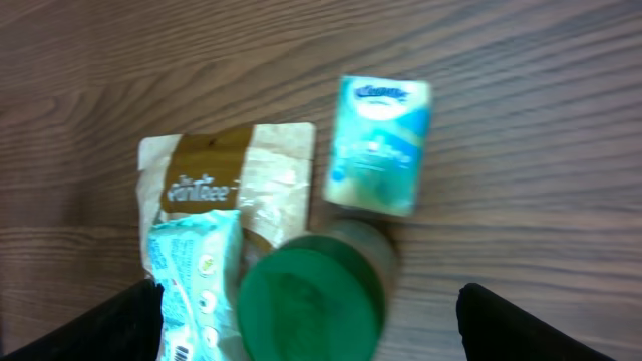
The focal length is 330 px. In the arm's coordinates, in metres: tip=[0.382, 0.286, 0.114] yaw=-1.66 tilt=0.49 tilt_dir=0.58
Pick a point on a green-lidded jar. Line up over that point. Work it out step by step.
Green-lidded jar: at (315, 291)
Going straight down, the gripper lands at: (353, 254)
Offset right in the image ≈ -0.014 m
Offset up in the image ≈ -0.014 m
Image right, in the arm's axes = (cos(yaw), sin(yaw)) = (cos(-1.66), sin(-1.66)) = (-0.089, -0.996)
Image up, in the arm's axes = (-sin(yaw), cos(yaw)) = (0.996, -0.089)
Move = offset right × image right + offset up × image up = -0.014 × (-0.089, -0.996) + (-0.014) × (0.996, -0.089) = (-0.013, 0.015) m
Target = tip + move = (0.382, 0.286) + (-0.013, 0.015) = (0.369, 0.301) m
Distance to move = √((-0.013)² + 0.015²) = 0.01985 m
Lined up already (within 0.02 m)? 0.01985 < 0.02, so yes
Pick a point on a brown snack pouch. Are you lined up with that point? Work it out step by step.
Brown snack pouch: at (239, 168)
Going straight down, the gripper lands at: (353, 254)
Offset right in the image ≈ -0.088 m
Offset up in the image ≈ 0.034 m
Image right, in the arm's axes = (cos(yaw), sin(yaw)) = (cos(-1.66), sin(-1.66)) = (-0.089, -0.996)
Image up, in the arm's axes = (-sin(yaw), cos(yaw)) = (0.996, -0.089)
Move = offset right × image right + offset up × image up = -0.088 × (-0.089, -0.996) + 0.034 × (0.996, -0.089) = (0.042, 0.085) m
Target = tip + move = (0.382, 0.286) + (0.042, 0.085) = (0.424, 0.371) m
Distance to move = √(0.042² + 0.085²) = 0.095 m
Lined up (within 0.02 m)? 0.095 ≥ 0.02, so no
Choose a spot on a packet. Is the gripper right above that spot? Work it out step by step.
Packet: at (382, 121)
Going straight down, the gripper lands at: (353, 254)
Offset right in the image ≈ 0.006 m
Offset up in the image ≈ 0.062 m
Image right, in the arm's axes = (cos(yaw), sin(yaw)) = (cos(-1.66), sin(-1.66)) = (-0.089, -0.996)
Image up, in the arm's axes = (-sin(yaw), cos(yaw)) = (0.996, -0.089)
Move = offset right × image right + offset up × image up = 0.006 × (-0.089, -0.996) + 0.062 × (0.996, -0.089) = (0.061, -0.011) m
Target = tip + move = (0.382, 0.286) + (0.061, -0.011) = (0.443, 0.275) m
Distance to move = √(0.061² + (-0.011)²) = 0.062 m
Lined up (within 0.02 m)? 0.062 ≥ 0.02, so no
